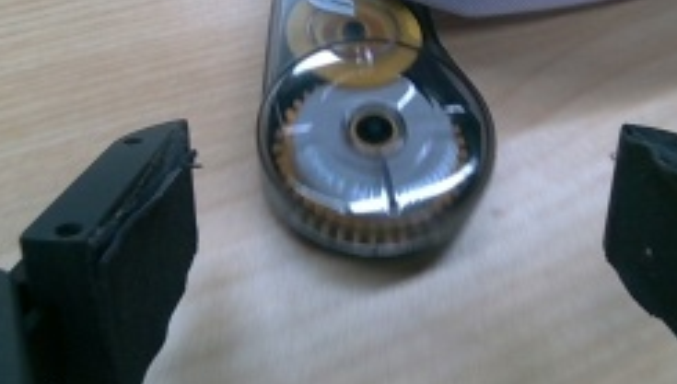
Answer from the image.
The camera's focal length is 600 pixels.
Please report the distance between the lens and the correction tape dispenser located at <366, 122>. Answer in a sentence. From the look of it, the correction tape dispenser located at <366, 122> is 12.1 centimetres from the camera.
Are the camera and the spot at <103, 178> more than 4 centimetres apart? yes
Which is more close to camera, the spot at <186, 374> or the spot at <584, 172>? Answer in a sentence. In this photo, of the spot at <186, 374> and the spot at <584, 172>, the one closer to the camera is the spot at <186, 374>.
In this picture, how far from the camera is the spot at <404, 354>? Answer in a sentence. In this image, the depth of the spot at <404, 354> is roughly 11.7 centimetres.
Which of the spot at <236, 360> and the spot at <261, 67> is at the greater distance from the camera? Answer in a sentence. When the spot at <236, 360> and the spot at <261, 67> are compared by camera distance, the farther is the spot at <261, 67>.
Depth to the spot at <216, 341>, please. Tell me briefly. The spot at <216, 341> sits 11.6 centimetres from the camera.
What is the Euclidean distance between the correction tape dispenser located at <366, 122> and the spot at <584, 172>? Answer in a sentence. Measured in 3D, the distance from the correction tape dispenser located at <366, 122> to the spot at <584, 172> is 5.4 centimetres.
